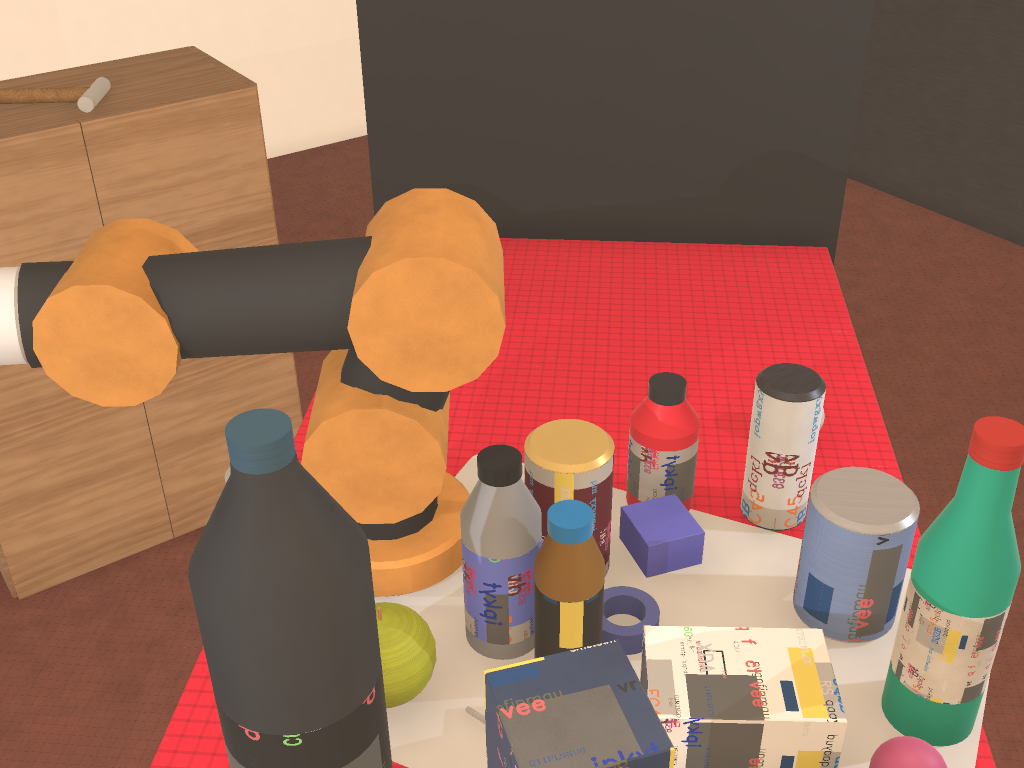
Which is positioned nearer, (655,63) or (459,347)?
(459,347)

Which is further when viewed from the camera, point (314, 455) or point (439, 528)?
point (439, 528)

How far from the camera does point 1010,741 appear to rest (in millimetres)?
1898

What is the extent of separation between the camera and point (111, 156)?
193.7 cm

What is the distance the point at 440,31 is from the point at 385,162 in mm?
174

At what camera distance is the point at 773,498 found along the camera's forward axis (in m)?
0.904

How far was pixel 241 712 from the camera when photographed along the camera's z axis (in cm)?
56.0

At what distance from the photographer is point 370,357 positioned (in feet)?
2.497

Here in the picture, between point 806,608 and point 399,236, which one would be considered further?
point 806,608

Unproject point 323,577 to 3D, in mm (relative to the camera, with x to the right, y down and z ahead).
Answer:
(-88, 90, 528)

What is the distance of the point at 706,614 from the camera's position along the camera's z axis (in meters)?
0.846

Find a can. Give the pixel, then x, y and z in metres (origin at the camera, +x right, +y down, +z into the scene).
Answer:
[854, 553], at (0.234, 0.116, 0.771)

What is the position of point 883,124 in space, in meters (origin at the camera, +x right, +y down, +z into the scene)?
(1.240, -0.866, 3.770)

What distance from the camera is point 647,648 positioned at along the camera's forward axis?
28.76 inches

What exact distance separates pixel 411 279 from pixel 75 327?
26.3 centimetres

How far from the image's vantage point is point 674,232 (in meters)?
1.380

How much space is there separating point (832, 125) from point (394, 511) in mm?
753

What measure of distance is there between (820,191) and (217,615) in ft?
3.311
